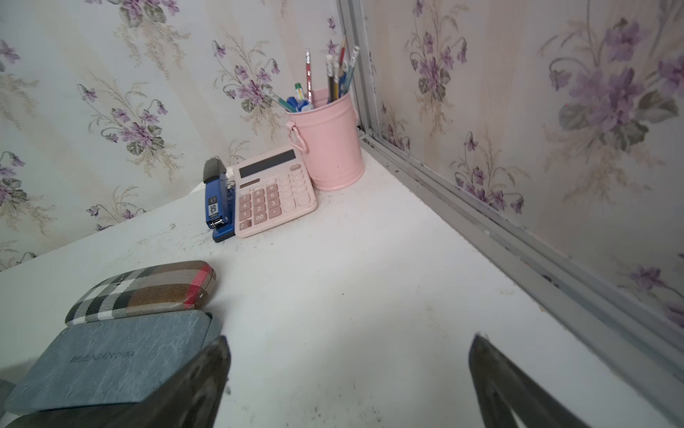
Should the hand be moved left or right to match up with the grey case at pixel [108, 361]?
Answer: Left for the grey case at pixel [108, 361].
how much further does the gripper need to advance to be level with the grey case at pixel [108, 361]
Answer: About 6.3 cm, forward only.
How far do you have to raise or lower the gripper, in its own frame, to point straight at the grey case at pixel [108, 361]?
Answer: Go 10.5 cm down.
